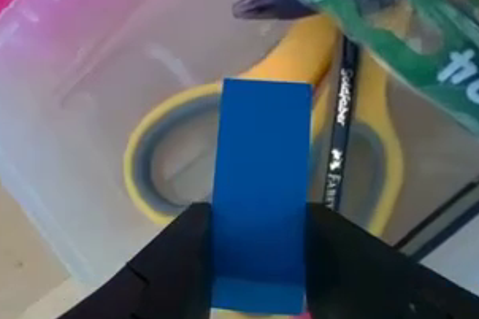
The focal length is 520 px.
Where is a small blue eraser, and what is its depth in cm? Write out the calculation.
Location: (259, 191)
Edge pixels: (256, 313), (264, 81)
Span in pixels = √((264 − 256)² + (313 − 81)²) = 232 px
Real span ≈ 4.9 cm
Depth = focal length × real span ÷ span in pixels = 520 × 4.9 ÷ 232 = 11.0 cm
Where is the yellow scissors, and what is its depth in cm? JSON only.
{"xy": [297, 61], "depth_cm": 14.3}
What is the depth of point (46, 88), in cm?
17.4
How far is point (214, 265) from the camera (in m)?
0.104
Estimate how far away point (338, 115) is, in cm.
13.1
